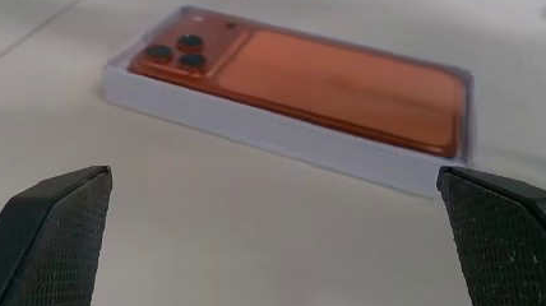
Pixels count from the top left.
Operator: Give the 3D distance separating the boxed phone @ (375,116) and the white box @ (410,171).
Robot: approx 1.1 inches
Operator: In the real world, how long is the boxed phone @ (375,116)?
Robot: Around 6.9 inches, longest side.
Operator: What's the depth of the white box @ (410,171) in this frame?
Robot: I'd say 8.5 inches.
